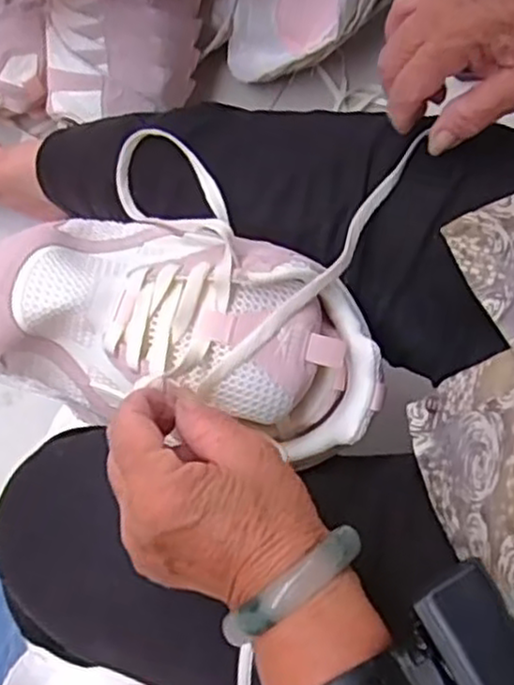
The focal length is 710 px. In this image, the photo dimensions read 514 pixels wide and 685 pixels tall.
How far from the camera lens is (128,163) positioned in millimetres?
467

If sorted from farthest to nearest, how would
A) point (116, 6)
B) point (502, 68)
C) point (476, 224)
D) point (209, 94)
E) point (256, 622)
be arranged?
point (209, 94) > point (116, 6) > point (476, 224) > point (502, 68) > point (256, 622)

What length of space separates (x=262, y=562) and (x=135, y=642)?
146 millimetres

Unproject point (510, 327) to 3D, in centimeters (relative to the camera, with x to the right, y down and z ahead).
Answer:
(12.0, -0.8, 32.7)

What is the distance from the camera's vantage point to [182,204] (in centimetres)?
44.6

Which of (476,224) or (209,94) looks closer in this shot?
(476,224)

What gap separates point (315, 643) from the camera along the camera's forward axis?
0.914 ft

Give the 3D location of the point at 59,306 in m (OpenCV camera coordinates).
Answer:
(-0.101, -0.021, 0.377)

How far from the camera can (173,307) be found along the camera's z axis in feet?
1.247

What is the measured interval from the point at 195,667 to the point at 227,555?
0.139m

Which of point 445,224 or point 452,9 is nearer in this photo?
point 452,9

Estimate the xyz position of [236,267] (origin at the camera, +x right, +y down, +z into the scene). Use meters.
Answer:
(-0.010, -0.041, 0.375)

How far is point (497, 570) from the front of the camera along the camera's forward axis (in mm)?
314

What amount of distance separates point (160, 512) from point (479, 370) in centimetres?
16.2

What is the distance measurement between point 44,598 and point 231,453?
166 mm

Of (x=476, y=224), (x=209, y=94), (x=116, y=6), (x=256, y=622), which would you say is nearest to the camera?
(x=256, y=622)

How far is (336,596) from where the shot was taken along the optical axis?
290 millimetres

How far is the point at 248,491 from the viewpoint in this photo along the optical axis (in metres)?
0.300

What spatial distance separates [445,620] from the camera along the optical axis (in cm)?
27.7

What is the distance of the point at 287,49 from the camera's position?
0.765 metres

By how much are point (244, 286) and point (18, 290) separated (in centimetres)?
11.6

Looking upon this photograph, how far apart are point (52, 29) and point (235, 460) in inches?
23.20

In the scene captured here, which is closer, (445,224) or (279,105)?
(445,224)
